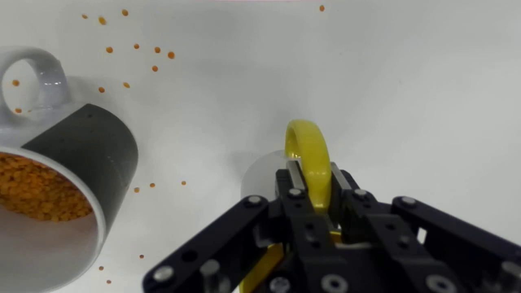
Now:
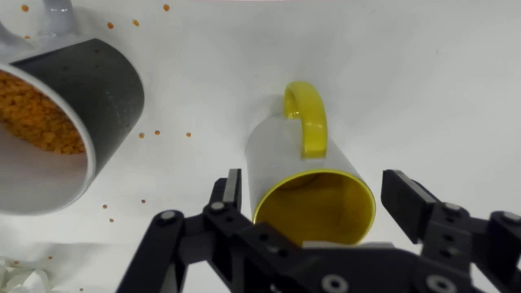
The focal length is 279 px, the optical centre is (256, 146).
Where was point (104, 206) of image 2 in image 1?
[100, 267]
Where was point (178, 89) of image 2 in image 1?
[170, 141]
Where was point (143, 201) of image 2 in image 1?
[141, 256]
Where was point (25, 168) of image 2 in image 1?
[25, 243]
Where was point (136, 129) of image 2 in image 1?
[132, 185]
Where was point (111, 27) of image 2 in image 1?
[102, 91]
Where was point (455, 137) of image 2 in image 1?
[427, 153]
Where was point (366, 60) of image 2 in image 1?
[340, 96]
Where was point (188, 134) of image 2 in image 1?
[183, 183]
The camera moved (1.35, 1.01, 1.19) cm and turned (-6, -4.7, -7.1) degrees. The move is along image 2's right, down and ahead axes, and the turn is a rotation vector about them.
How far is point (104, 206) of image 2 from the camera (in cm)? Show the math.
Match in image 1: (100, 267)
Lens distortion: small
With the camera's turn undone = (100, 267) rotated by (6, 4.7, 7.1) degrees = (123, 213)
Parallax in x = 123 - 104 = 19 px
Pixels from centre = 123 - 256 = -133 px
Depth = (focal length * move right - pixels from centre * move ahead) / parallax = (279 * 1.35 - (-133) * 1.19) / 19 = (376.65 - (-158.27)) / 19 = 534.92 / 19 = 28.2 cm
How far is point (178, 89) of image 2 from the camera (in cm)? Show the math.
Match in image 1: (170, 141)
Lens distortion: small
With the camera's turn undone = (170, 141) rotated by (6, 4.7, 7.1) degrees = (197, 103)
Parallax in x = 197 - 178 = 19 px
Pixels from centre = 197 - 256 = -59 px
Depth = (focal length * move right - pixels from centre * move ahead) / parallax = (279 * 1.35 - (-59) * 1.19) / 19 = (376.65 - (-70.21)) / 19 = 446.86 / 19 = 23.5 cm
